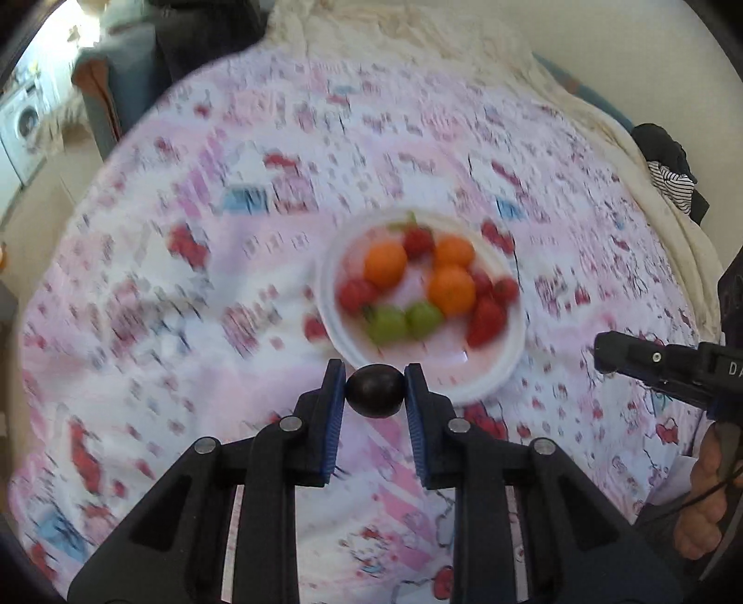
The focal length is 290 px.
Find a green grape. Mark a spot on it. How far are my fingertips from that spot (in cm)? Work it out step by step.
Where the fingertips would meet: pixel (372, 373), depth: about 13.1 cm
Green grape: pixel (424, 317), depth: about 22.6 cm
Ahead = object depth - fingertip depth = 22.6 - 13.1 = 9.5 cm
Right of the fingertips: about 4.1 cm
Down from the fingertips: about -2.0 cm
Distance = sqrt(ahead^2 + right^2 + down^2) = sqrt(9.5^2 + 4.1^2 + (-2.0)^2) = 10.5 cm
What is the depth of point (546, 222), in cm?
34.1
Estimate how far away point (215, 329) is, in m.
0.203
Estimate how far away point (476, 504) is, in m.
0.049
